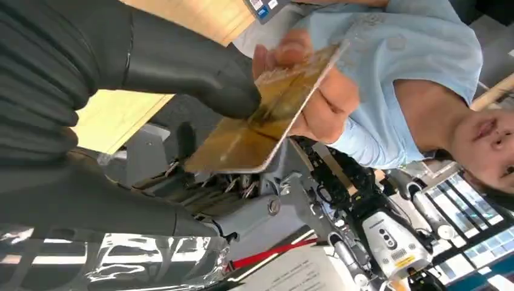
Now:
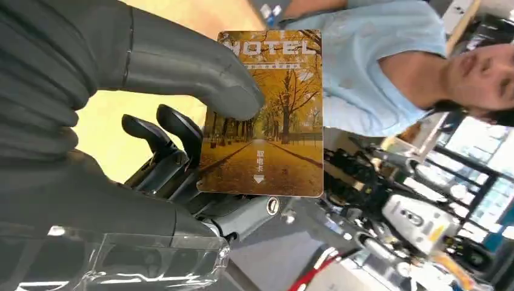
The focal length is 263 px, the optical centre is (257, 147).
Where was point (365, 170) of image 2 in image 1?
[362, 177]
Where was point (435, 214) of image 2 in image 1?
[411, 244]
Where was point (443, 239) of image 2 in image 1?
[408, 269]
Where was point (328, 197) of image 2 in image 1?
[319, 189]
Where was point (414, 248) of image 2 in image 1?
[378, 266]
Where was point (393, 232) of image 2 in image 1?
[364, 245]
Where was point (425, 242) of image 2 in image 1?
[390, 265]
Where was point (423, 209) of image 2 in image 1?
[402, 236]
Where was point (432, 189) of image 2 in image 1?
[423, 219]
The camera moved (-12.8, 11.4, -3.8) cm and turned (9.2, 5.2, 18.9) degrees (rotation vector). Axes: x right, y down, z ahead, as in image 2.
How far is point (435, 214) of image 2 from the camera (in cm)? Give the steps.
In image 1: (411, 244)
Lens distortion: small
With the camera's turn undone = (411, 244) rotated by (-9.2, -5.2, -18.9) degrees = (418, 234)
Shift in y = 234 - 214 = 20 px
Pixels from centre = 234 - 147 = 87 px
Depth = (focal length · move down - pixels from centre · move ahead) / shift = (263 · 11.4 - 87 · (-3.8)) / 20 = (2998.2 - (-330.6)) / 20 = 3328.8 / 20 = 166.4 cm
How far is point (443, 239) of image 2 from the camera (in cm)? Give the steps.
In image 1: (408, 269)
Lens distortion: small
With the camera's turn undone = (408, 269) rotated by (-9.2, -5.2, -18.9) degrees = (426, 260)
Shift in y = 260 - 239 = 21 px
Pixels from centre = 260 - 147 = 113 px
Depth = (focal length · move down - pixels from centre · move ahead) / shift = (263 · 11.4 - 113 · (-3.8)) / 21 = (2998.2 - (-429.4)) / 21 = 3427.6 / 21 = 163.2 cm
